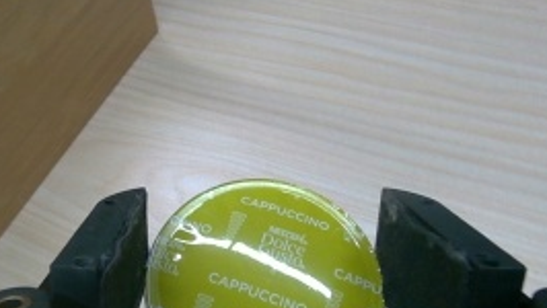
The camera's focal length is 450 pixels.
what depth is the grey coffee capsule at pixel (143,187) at Grey coffee capsule not visible
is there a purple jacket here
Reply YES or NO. NO
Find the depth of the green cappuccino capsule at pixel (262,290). 3.2 inches
